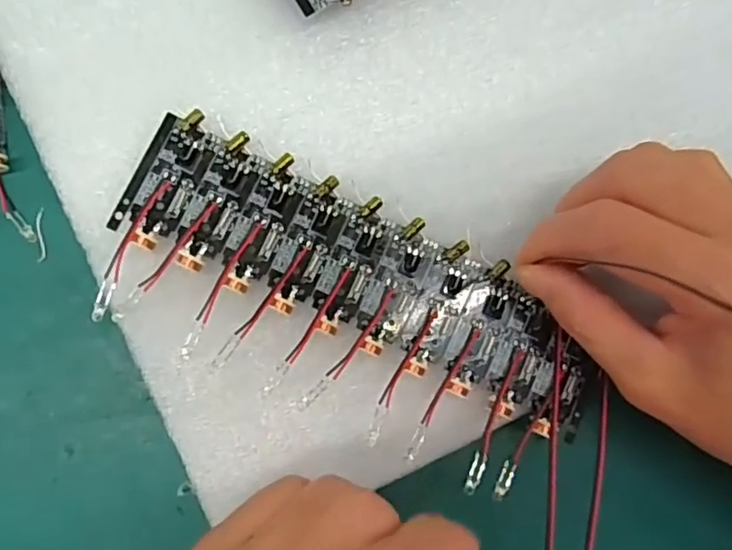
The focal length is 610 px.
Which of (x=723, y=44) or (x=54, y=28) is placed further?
(x=723, y=44)

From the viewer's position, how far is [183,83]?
0.201 metres

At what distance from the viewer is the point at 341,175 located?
20.3 centimetres

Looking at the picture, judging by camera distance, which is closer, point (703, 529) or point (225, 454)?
point (225, 454)

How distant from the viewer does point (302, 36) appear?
20.5 centimetres

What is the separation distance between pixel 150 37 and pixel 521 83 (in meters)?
0.126

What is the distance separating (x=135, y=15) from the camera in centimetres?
20.1

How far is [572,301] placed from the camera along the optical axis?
18.3 cm

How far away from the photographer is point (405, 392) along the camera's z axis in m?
0.201

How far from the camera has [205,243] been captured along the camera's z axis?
7.58 inches

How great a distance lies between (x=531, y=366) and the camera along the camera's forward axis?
0.204 meters

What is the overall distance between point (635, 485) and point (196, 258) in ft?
0.599

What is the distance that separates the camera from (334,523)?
0.141 metres

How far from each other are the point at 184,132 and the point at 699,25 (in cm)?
18.5

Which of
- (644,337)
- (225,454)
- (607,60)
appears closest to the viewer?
(644,337)

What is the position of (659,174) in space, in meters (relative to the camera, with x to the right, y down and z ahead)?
(0.082, -0.028, 0.173)

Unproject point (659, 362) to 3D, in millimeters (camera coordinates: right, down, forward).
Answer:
(81, 24, 171)

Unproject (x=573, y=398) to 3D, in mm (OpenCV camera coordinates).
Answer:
(69, 41, 205)

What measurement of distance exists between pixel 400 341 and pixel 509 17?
118 mm

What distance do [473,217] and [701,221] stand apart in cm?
6.9

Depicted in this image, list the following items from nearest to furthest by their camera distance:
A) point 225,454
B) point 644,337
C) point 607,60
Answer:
point 644,337 → point 225,454 → point 607,60

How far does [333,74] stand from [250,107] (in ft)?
0.099

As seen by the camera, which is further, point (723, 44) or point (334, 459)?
point (723, 44)
